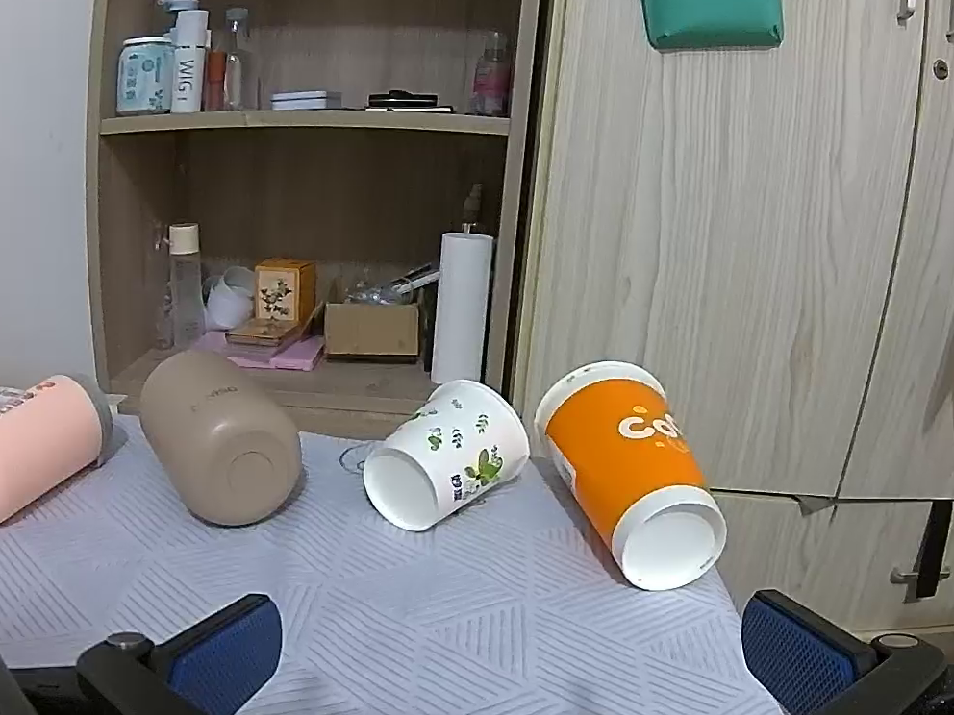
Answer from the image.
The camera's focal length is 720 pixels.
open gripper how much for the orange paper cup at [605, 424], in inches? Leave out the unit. 2.6
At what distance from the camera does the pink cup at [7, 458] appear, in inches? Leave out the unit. 12.8
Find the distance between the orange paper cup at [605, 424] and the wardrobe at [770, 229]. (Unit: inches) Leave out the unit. 14.8
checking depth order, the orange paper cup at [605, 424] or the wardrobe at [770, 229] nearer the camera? orange paper cup
